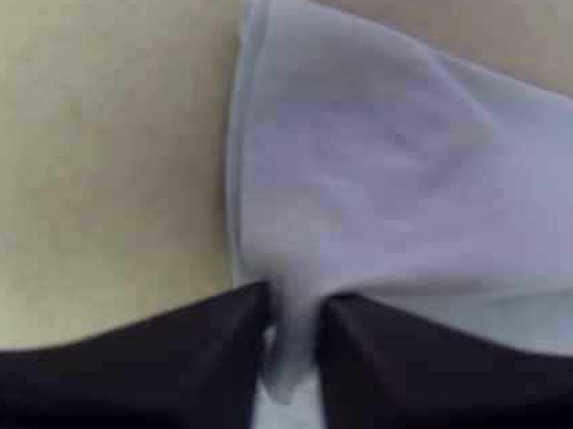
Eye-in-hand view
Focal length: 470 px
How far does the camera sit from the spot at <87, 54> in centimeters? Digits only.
12.8
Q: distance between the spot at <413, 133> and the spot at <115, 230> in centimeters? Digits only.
10.8
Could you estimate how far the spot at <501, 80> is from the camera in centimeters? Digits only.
19.1
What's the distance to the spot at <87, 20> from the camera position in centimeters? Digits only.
12.9
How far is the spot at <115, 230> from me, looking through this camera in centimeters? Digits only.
12.9
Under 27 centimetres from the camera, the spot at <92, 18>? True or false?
True.
